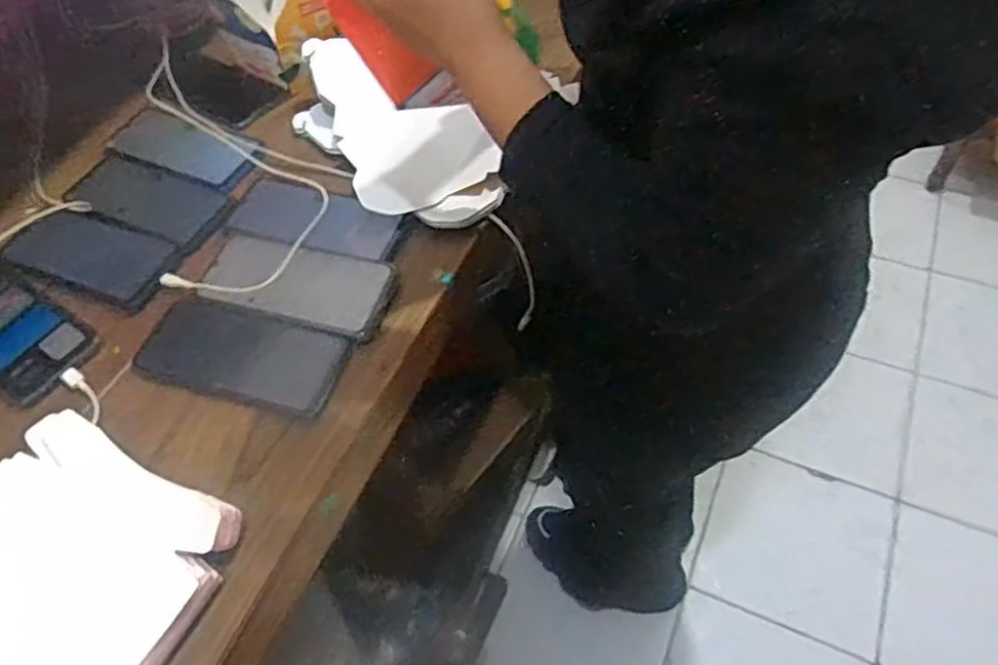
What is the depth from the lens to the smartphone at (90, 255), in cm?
68.2
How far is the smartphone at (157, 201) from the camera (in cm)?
72.4
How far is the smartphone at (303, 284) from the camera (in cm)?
64.9
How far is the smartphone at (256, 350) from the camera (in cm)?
60.3
